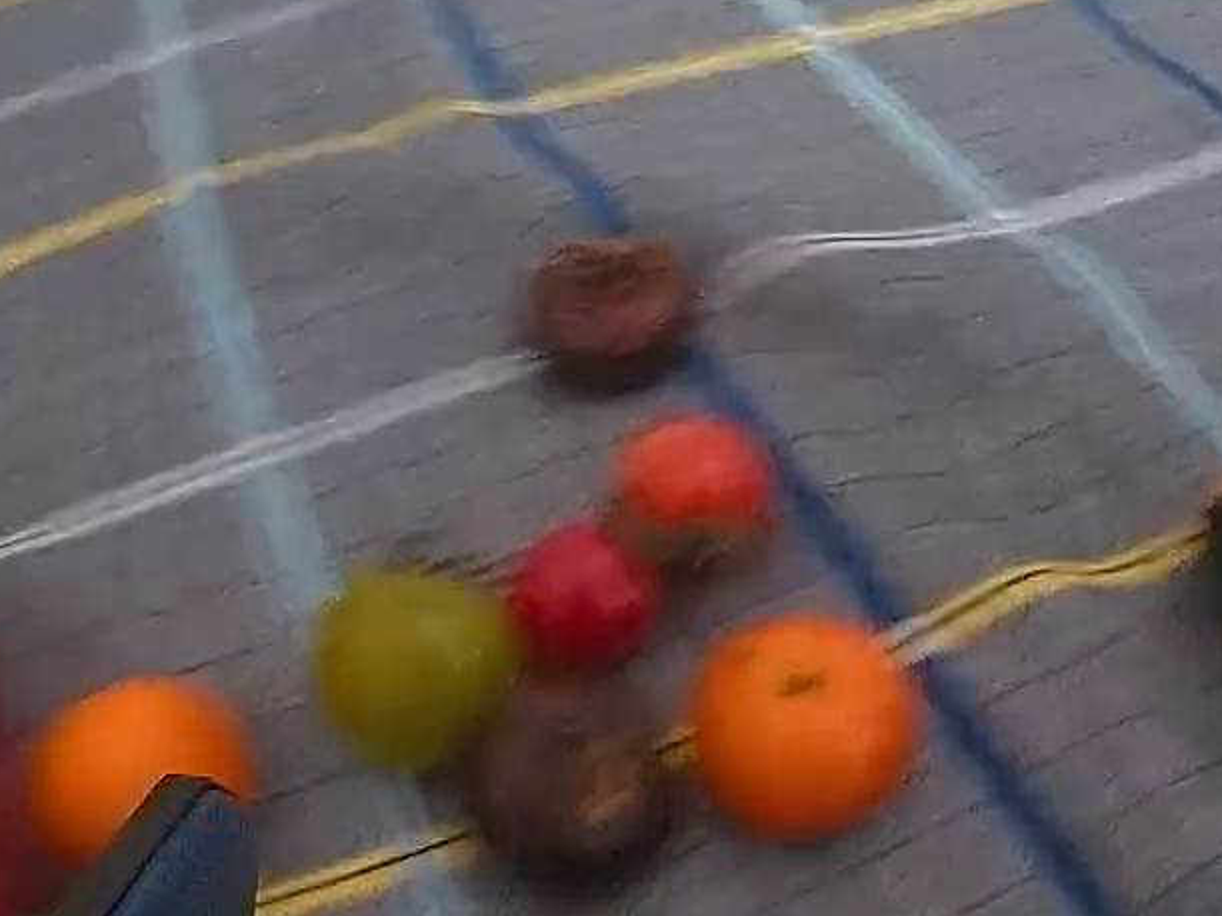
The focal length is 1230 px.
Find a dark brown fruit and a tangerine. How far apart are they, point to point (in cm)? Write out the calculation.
Dark brown fruit: pixel (613, 311), depth ~ 27.7 cm
Tangerine: pixel (803, 707), depth ~ 20.0 cm
Gap across the image ~ 8.3 cm
Depth gap = 27.7 - 20.0 = 7.7 cm
Total distance = sqrt(gap across the image**2 + depth gap**2) = sqrt(8.3**2 + 7.7**2) = 11.3 cm
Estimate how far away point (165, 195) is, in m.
0.34
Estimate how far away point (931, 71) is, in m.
0.39
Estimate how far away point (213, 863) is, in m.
0.10
